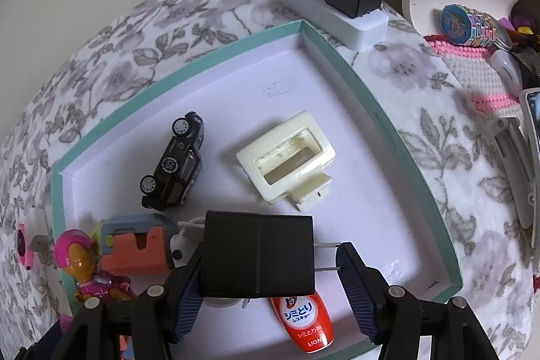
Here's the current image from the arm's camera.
[request] Before the grasp: does the black plug adapter at (x=258, y=256) fit within a 120 millimetres grip aperture?
[reply] Yes
[request] Farther one, the red tube at (x=307, y=322) or the white power strip at (x=335, y=14)?
[reply] The white power strip
[request] please estimate depth for the black plug adapter at (x=258, y=256)
Use mm.
[reply] Roughly 97 millimetres
